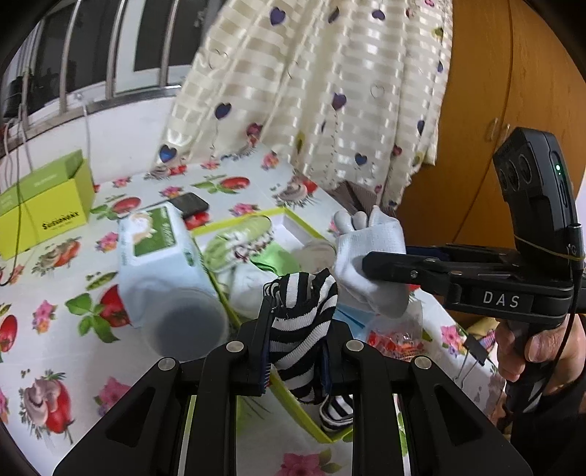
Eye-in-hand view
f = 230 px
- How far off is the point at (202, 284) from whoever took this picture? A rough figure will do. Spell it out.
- Twenty centimetres
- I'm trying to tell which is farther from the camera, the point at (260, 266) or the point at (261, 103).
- The point at (261, 103)
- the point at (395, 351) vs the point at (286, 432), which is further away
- The point at (395, 351)
